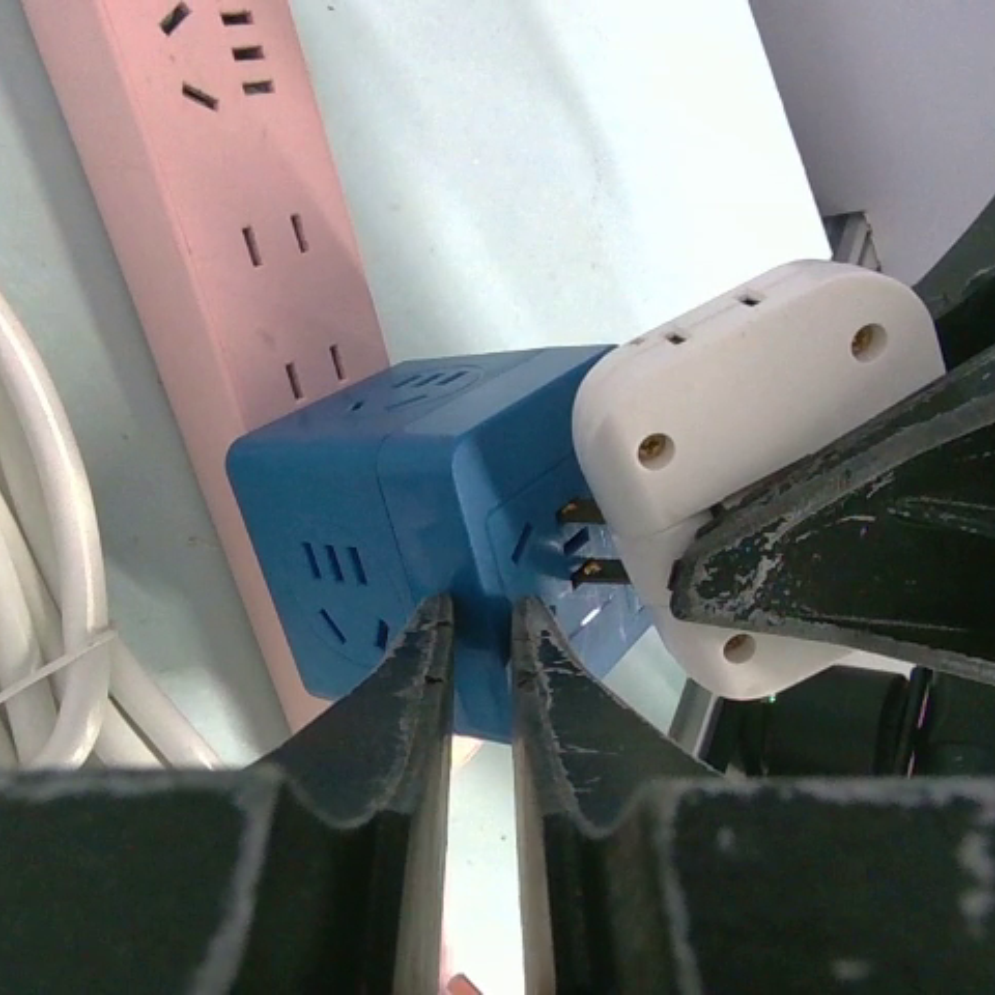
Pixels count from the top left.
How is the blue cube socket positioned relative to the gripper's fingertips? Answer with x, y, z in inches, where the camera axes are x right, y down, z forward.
(-0.5, -0.8, -0.2)
